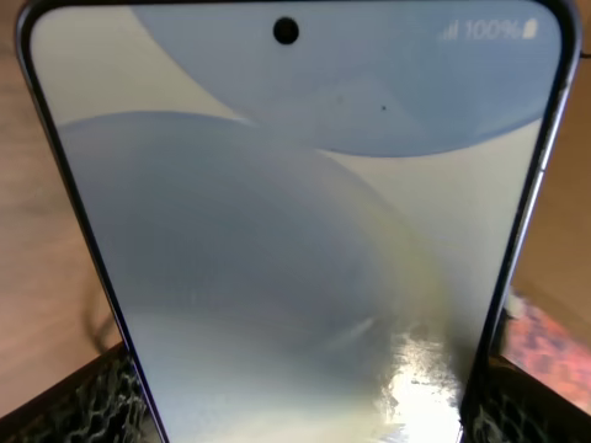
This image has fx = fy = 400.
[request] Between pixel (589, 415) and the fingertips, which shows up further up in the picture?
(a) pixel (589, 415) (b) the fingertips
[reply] (b)
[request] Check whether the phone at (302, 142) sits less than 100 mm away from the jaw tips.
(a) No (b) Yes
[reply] (b)
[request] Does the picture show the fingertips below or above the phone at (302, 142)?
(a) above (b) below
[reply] (b)
